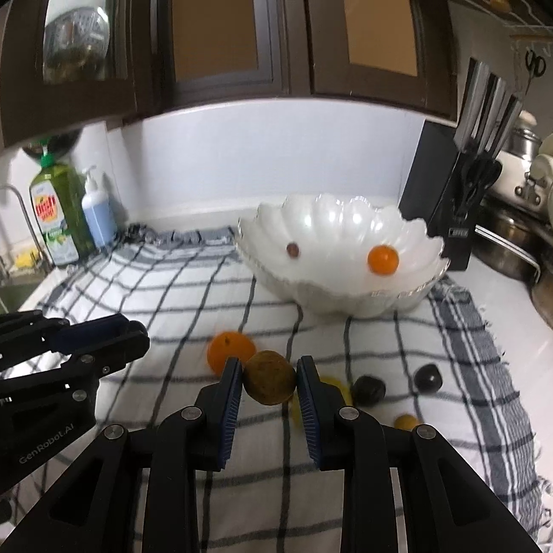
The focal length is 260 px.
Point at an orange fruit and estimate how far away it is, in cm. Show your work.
Location: (226, 344)
Endpoints: (207, 361), (250, 339)
Apparent size = √((250 - 207)² + (361 - 339)²) = 48 px
Real size ≈ 4.4 cm
Distance from the camera = focal length × real size / apparent size = 260 × 4.4 / 48 = 23.8 cm
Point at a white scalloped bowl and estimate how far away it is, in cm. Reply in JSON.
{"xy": [330, 277], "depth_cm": 34.6}
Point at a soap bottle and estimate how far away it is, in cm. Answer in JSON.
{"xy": [96, 200], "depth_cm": 40.7}
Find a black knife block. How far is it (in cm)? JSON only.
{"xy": [434, 183], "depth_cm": 30.6}
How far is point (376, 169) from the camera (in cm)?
44.4
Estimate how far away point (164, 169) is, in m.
0.442
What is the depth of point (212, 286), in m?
0.357
